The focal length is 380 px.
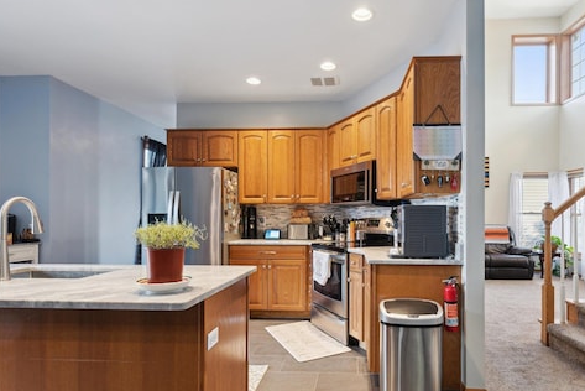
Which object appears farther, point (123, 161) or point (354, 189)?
point (123, 161)

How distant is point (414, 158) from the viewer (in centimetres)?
282

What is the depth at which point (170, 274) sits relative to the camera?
5.36 feet

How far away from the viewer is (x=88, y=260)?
5110 mm

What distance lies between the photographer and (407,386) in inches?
87.9

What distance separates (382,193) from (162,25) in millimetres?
2378

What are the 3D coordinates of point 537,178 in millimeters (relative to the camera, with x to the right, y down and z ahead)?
(5655, -387, 8214)

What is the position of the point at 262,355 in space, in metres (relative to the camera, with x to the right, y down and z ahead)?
(-0.25, 1.43, 3.32)

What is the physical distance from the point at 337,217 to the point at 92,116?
346 cm

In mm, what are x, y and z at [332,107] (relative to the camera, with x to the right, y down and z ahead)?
(558, -1188, 5176)

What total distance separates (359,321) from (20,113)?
4.28 metres

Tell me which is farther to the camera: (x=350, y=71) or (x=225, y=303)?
(x=350, y=71)

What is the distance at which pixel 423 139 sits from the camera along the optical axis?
2.71 meters

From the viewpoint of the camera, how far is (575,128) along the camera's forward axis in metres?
7.46

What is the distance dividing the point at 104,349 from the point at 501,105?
9.24m

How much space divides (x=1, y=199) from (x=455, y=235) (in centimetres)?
476

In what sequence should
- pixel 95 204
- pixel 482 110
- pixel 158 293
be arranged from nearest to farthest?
pixel 158 293 → pixel 482 110 → pixel 95 204

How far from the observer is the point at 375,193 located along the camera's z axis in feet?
12.6

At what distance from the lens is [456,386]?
97.1 inches

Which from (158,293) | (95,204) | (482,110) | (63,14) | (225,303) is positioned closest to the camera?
(158,293)

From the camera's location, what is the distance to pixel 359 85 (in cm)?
457

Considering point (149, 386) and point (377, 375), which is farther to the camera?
point (377, 375)

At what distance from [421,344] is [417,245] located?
754 mm
